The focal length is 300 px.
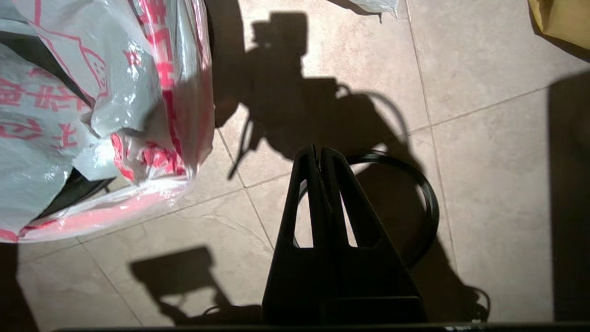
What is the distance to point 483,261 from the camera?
1.794 feet

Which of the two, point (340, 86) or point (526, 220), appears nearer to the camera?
point (340, 86)

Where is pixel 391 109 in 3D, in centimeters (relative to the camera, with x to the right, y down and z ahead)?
(14.4, -8.3, 44.0)

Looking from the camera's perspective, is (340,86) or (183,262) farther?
(183,262)

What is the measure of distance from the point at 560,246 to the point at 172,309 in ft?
2.433

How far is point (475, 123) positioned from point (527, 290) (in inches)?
15.05

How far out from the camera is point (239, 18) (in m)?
0.392

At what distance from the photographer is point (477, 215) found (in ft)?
1.673

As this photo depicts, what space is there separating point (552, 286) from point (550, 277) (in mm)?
23

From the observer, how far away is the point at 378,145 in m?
0.461

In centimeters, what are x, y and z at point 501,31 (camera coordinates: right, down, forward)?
(28.6, -18.4, 40.4)

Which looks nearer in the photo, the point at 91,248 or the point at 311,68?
the point at 311,68

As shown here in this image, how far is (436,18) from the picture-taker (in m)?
0.396

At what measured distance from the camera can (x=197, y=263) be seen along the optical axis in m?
0.535

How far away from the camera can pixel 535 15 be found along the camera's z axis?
391 millimetres

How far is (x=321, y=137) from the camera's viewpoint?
45.5 cm

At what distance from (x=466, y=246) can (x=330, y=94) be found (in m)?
0.376

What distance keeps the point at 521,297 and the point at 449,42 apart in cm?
52.4

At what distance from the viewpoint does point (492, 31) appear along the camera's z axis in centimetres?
40.5

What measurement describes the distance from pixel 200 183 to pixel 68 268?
301mm

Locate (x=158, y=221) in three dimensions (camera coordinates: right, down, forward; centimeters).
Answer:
(-23.0, 9.6, 50.2)
